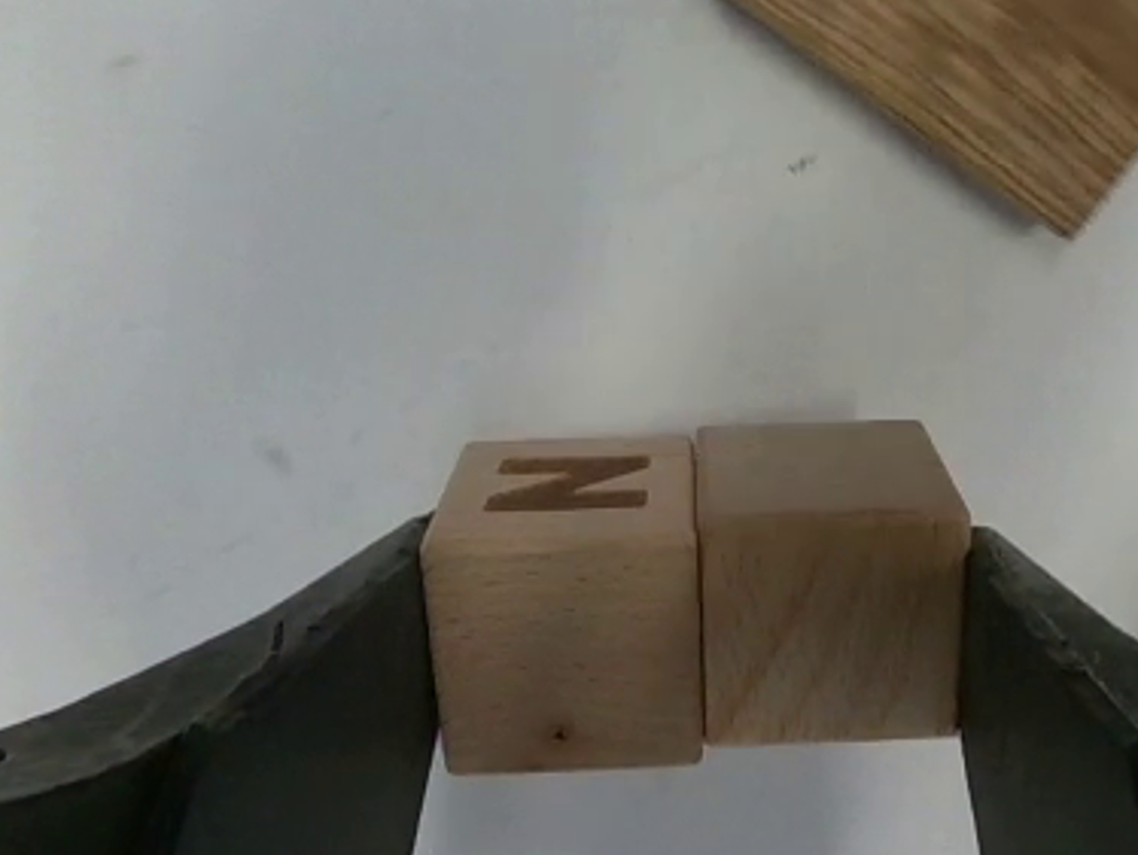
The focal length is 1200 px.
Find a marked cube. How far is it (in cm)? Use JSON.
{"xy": [561, 567], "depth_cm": 12.9}
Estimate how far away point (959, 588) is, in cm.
13.3
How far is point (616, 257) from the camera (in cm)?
17.1
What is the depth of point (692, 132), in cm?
16.6
